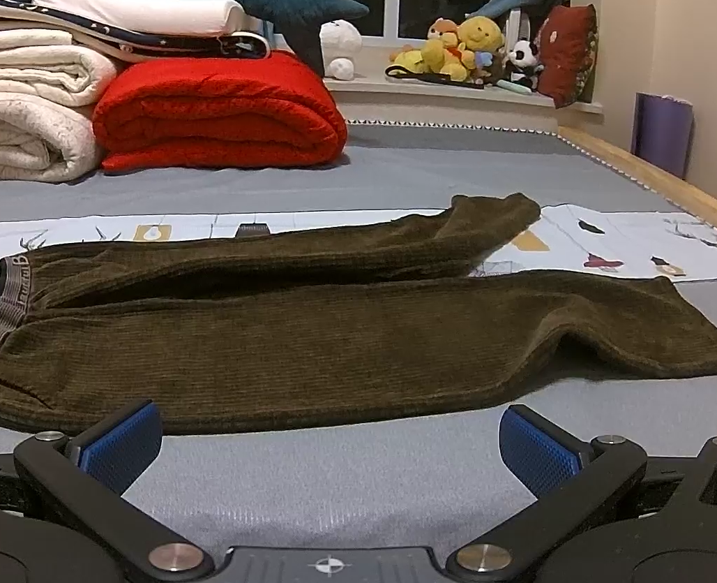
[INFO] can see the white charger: 0.
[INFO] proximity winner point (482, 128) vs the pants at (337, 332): The pants at (337, 332).
